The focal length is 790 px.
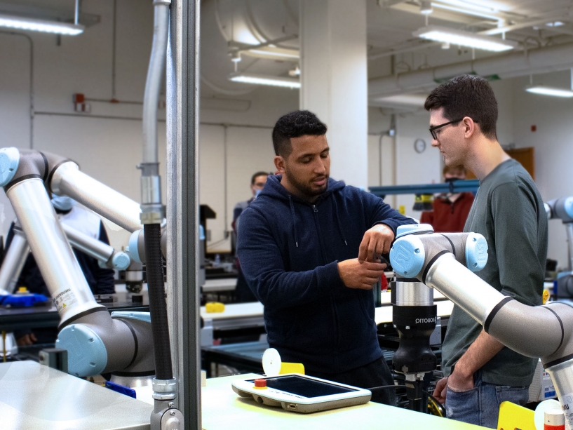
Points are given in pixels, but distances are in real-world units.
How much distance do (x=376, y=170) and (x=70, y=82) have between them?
13.7ft

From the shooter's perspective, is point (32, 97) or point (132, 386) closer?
point (132, 386)

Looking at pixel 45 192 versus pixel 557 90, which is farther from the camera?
pixel 557 90

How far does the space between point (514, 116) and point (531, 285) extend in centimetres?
1028

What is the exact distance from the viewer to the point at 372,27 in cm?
786

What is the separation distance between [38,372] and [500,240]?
0.95m

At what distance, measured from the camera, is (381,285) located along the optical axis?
1.93 metres

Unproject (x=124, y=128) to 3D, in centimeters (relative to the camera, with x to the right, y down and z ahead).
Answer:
(-167, -90, 843)

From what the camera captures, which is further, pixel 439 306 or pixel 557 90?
pixel 557 90

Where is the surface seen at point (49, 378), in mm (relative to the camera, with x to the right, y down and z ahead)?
(-399, 277, 1391)

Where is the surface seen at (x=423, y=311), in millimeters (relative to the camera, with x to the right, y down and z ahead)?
(225, 158, 1289)

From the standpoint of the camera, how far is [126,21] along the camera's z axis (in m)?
7.92

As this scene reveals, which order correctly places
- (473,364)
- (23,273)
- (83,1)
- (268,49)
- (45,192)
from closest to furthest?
(45,192) → (473,364) → (83,1) → (23,273) → (268,49)

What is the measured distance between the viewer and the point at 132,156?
8.28 m

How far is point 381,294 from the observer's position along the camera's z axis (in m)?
2.01

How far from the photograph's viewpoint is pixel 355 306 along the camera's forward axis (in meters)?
1.98

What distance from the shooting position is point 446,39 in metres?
6.35

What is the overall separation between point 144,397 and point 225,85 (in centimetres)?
696

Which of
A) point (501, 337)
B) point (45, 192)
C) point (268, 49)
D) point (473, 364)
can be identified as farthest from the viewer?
point (268, 49)

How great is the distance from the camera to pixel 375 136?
10.6m

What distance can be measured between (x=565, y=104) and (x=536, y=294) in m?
9.69

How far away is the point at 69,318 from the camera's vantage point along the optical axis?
41.9 inches

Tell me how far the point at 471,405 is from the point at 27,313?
1471 millimetres
